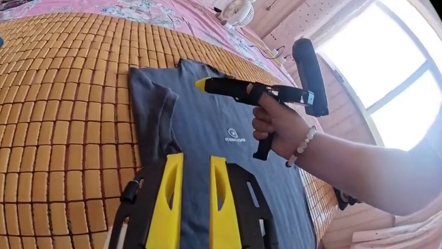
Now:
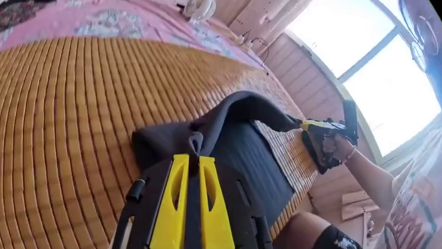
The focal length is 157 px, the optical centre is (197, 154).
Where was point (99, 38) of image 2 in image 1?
[126, 21]
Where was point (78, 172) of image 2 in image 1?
[57, 163]
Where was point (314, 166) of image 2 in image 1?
[336, 200]
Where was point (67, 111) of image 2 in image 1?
[66, 87]
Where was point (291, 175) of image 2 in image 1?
[314, 209]
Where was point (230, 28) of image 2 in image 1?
[264, 41]
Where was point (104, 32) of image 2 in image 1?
[134, 16]
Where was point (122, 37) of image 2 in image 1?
[151, 24]
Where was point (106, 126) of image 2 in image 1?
[106, 113]
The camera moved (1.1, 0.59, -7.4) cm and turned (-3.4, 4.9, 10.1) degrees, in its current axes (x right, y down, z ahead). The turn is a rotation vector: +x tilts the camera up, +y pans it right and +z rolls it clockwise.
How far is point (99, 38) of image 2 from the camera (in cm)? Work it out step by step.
Match in image 1: (126, 21)
Lens distortion: too large to triangulate
Estimated depth ≈ 37.3 cm
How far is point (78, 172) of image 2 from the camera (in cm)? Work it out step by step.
Match in image 1: (57, 163)
Lens distortion: too large to triangulate
Estimated depth ≈ 20.4 cm
